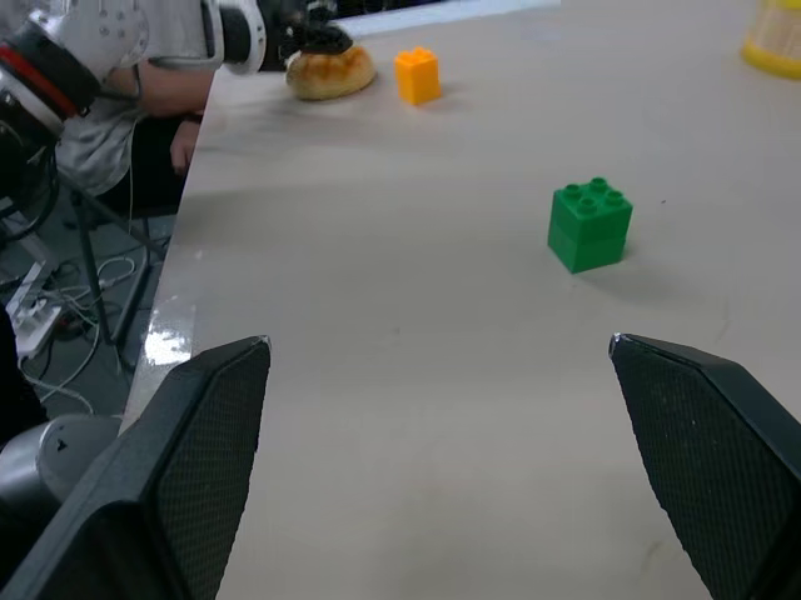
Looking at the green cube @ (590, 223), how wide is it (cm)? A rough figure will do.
Roughly 4 centimeters.
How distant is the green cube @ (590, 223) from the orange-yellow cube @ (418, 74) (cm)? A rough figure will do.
roughly 28 centimeters
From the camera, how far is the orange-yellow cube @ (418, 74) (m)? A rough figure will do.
About 0.46 meters from the camera.
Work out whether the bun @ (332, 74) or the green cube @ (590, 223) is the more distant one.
That's the bun.
